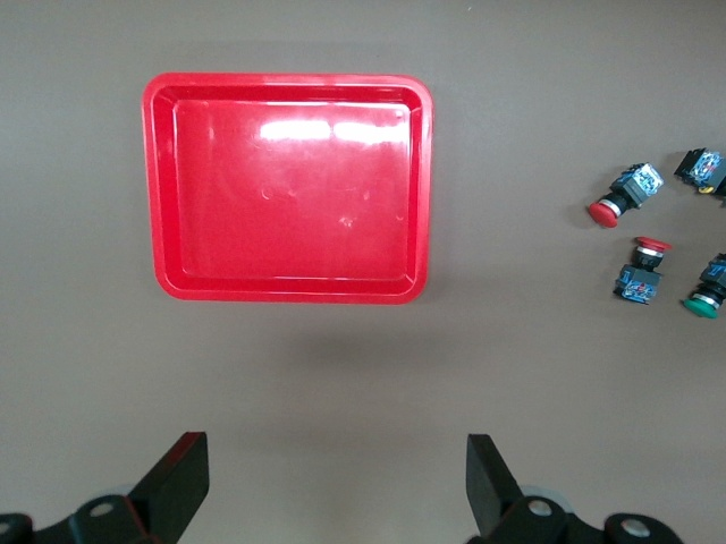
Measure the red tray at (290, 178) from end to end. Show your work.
Real size ≈ 32.9 cm
Edges: (149, 186), (429, 189)
Apparent size = sqrt((429 - 149)^2 + (189 - 186)^2) = 280 px
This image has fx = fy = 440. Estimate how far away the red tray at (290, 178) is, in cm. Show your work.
Depth = focal length * real size / apparent size = 440 * 32.9 / 280 = 51.7 cm
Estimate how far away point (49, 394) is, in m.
0.602
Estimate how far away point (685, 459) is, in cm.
60.6
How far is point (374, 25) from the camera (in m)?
0.504
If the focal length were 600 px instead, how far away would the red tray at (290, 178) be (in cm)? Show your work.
Depth = focal length * real size / apparent size = 600 * 32.9 / 280 = 70.5 cm
